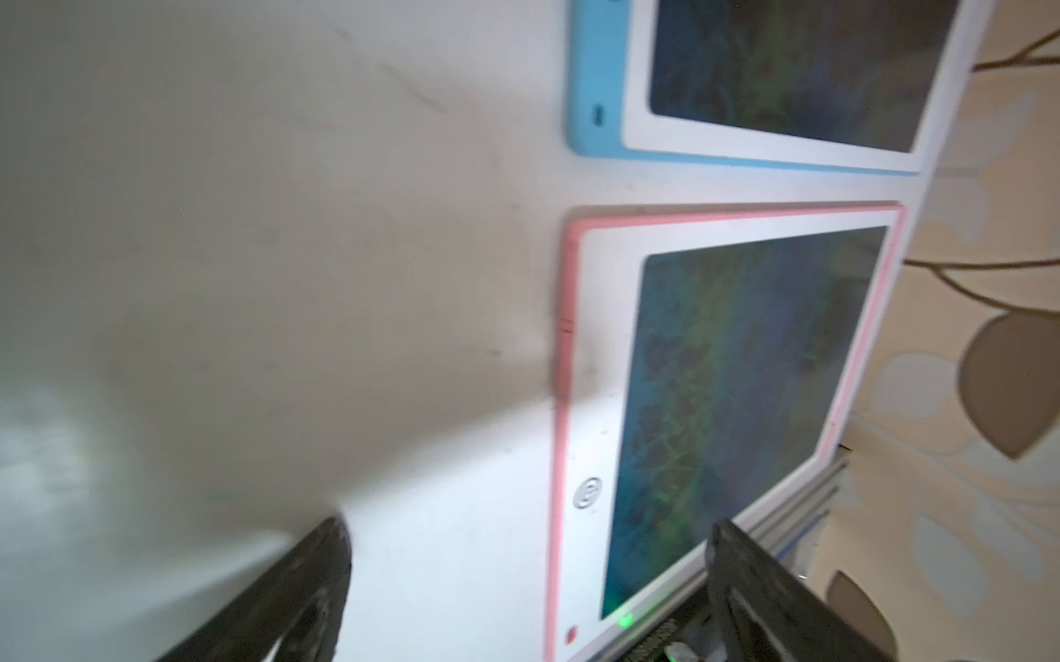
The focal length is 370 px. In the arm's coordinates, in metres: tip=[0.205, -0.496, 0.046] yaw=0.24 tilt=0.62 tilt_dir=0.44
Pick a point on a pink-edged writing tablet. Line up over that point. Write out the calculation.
Pink-edged writing tablet: pixel (745, 402)
Where the gripper would land: (480, 476)
Offset right in the image ~ 0.147 m
Offset up in the image ~ -0.022 m (measured in the arm's xy plane; from this camera angle, the point appears above the landing spot)
Image right, in the arm's axes = (cos(yaw), sin(yaw)) = (cos(0.24), sin(0.24)) = (0.971, 0.238)
Image up, in the arm's axes = (-sin(yaw), cos(yaw)) = (-0.238, 0.971)
Move = offset right * image right + offset up * image up = 0.147 * (0.971, 0.238) + (-0.022) * (-0.238, 0.971) = (0.148, 0.014) m
Target = tip + move = (0.205, -0.496) + (0.148, 0.014) = (0.353, -0.482) m
Distance to move = sqrt(0.148**2 + 0.014**2) = 0.149 m
Lined up already (within 0.02 m)? 0.149 >= 0.02, so no
